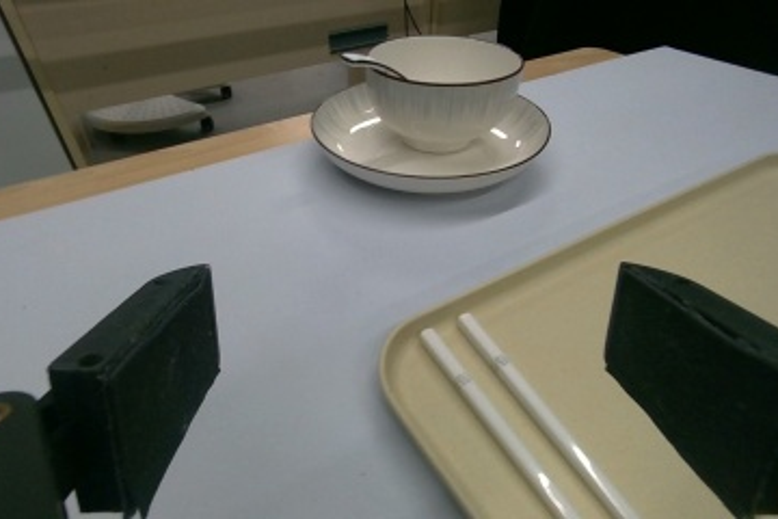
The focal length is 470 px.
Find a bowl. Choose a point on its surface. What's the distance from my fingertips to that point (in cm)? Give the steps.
Where the fingertips would meet: at (401, 290), depth ~ 11.4 cm
Bowl: at (439, 104), depth ~ 30.8 cm
Ahead = object depth - fingertip depth = 30.8 - 11.4 = 19.4 cm
Right of the fingertips ~ 4.2 cm
Down from the fingertips ~ -10.9 cm
Total distance = sqrt(ahead**2 + right**2 + down**2) = sqrt(19.4**2 + 4.2**2 + (-10.9)**2) = 22.6 cm
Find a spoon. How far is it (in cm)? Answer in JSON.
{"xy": [355, 59], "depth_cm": 29.7}
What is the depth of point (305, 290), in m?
0.262
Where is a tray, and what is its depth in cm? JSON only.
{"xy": [731, 234], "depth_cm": 28.8}
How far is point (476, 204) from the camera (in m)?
0.323
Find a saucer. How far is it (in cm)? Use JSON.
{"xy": [361, 145], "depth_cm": 37.4}
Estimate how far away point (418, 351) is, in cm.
22.2
